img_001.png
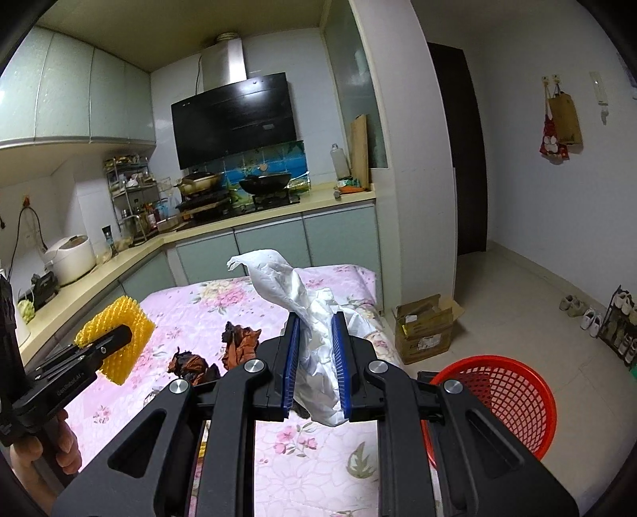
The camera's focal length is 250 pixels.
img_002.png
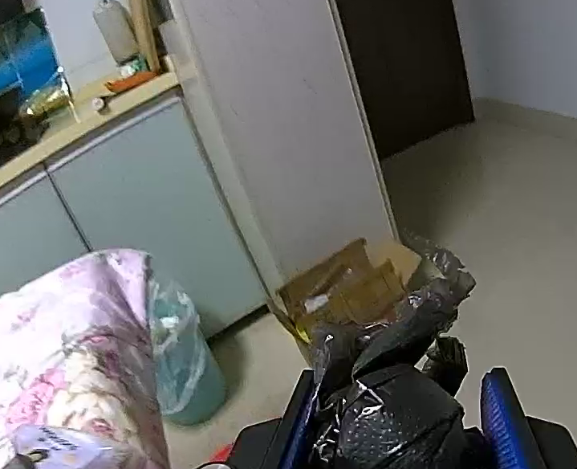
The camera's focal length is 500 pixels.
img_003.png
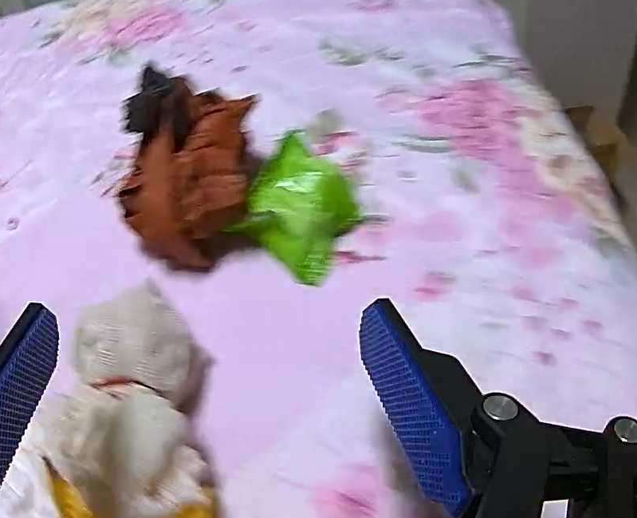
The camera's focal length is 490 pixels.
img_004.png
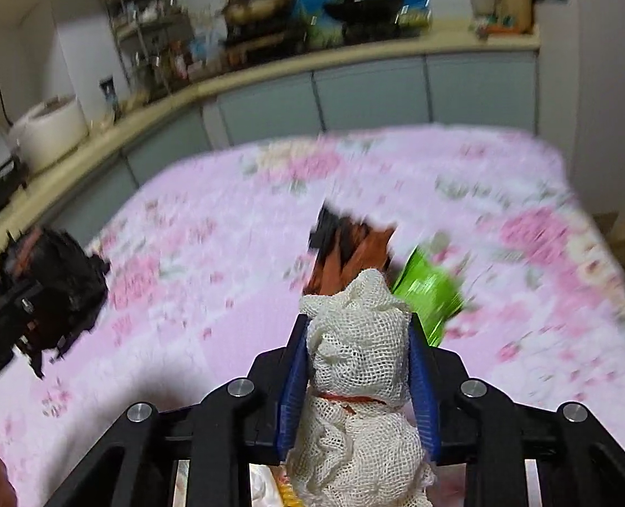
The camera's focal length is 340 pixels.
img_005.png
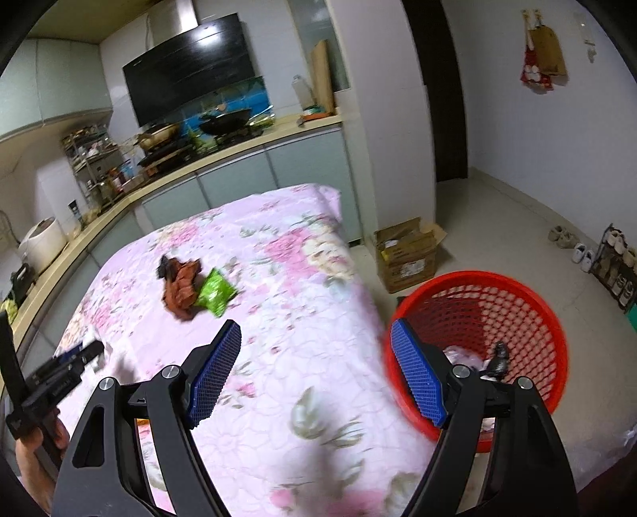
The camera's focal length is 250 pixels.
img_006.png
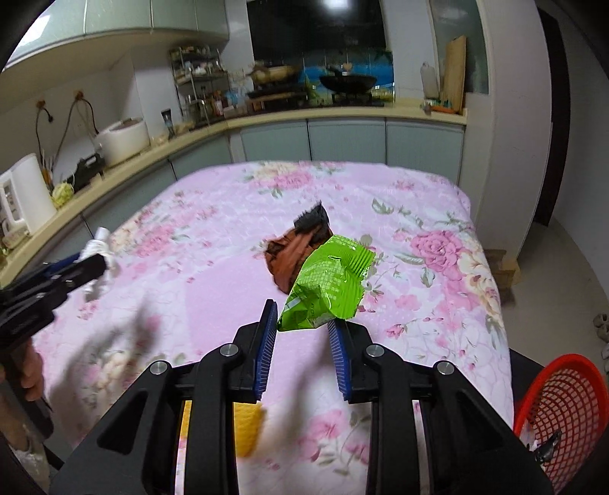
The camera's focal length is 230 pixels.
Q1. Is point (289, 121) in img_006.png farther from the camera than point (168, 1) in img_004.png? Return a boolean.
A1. False

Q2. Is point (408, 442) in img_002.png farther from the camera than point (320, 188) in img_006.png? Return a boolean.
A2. False

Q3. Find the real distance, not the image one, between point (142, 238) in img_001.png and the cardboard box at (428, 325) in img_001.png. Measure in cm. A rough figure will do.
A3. 165 centimetres

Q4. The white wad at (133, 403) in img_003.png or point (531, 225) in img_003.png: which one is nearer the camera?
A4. The white wad at (133, 403) in img_003.png

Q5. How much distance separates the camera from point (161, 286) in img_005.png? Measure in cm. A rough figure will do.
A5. 37 centimetres

